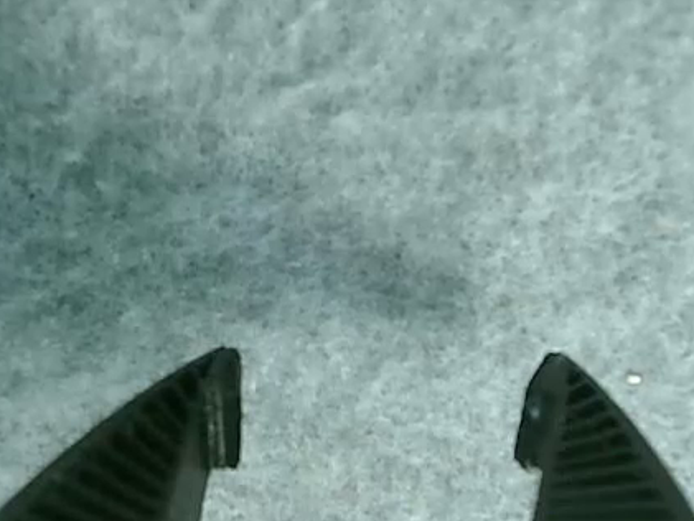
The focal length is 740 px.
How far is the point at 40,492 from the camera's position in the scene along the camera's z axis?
8.6 cm

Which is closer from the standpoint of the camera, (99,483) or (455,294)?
(99,483)

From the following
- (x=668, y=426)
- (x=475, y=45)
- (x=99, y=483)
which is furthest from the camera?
(x=668, y=426)

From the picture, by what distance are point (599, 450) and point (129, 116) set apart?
0.290 ft

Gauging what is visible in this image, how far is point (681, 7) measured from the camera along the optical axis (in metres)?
0.124

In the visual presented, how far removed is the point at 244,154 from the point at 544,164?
2.05 inches

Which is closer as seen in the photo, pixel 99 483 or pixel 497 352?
pixel 99 483

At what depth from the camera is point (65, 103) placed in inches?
4.83

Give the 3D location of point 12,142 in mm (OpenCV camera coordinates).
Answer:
(-57, -20, 124)

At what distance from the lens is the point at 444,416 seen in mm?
143

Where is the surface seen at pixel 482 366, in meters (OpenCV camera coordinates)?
(0.025, 0.020, 0.141)

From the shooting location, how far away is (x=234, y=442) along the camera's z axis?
0.114 meters

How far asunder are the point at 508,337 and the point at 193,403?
2.46 inches

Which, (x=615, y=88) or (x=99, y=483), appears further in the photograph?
(x=615, y=88)

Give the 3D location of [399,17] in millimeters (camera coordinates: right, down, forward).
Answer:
(9, -40, 122)

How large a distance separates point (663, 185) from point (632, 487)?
0.061 m

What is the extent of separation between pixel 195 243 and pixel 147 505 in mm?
53

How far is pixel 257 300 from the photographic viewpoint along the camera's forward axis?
5.30 inches

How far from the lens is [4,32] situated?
119 mm

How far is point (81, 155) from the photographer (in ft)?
0.411

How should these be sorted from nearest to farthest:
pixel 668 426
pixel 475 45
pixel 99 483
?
pixel 99 483 < pixel 475 45 < pixel 668 426

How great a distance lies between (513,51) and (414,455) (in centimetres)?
7.6

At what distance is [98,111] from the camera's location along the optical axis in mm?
123
